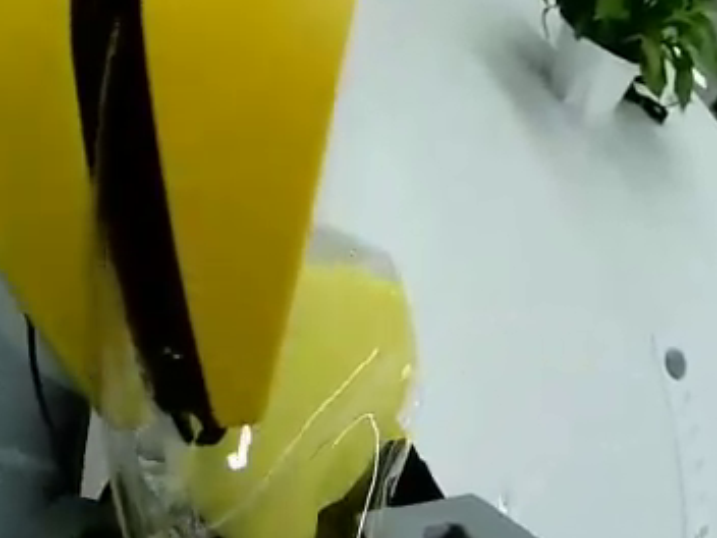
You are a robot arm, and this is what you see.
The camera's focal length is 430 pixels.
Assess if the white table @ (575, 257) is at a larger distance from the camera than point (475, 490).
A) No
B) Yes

B

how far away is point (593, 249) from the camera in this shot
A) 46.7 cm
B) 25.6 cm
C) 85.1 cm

A

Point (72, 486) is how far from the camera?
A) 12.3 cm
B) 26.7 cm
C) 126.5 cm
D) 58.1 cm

B

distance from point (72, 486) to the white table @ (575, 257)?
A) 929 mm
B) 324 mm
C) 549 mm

C

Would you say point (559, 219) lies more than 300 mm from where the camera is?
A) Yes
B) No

A

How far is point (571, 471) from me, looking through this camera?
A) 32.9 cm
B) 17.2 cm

A

